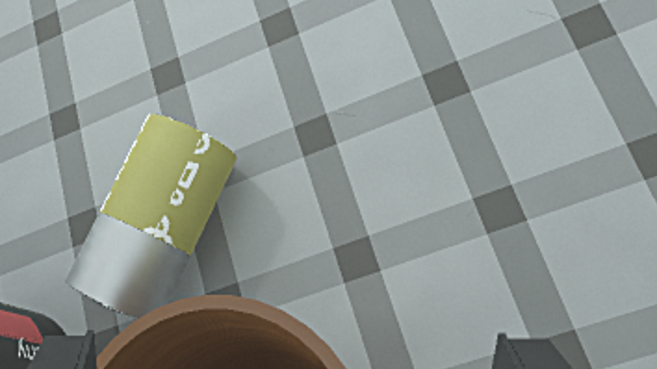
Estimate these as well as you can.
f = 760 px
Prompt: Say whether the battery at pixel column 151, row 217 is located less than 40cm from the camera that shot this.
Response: yes

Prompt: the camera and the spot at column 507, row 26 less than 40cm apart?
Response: yes

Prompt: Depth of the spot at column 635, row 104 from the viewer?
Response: 24cm

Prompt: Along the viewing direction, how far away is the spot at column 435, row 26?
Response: 26cm

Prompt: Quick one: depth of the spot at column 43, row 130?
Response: 29cm

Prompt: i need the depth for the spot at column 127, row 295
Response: 23cm

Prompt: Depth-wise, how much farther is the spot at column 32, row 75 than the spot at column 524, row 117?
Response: 5cm

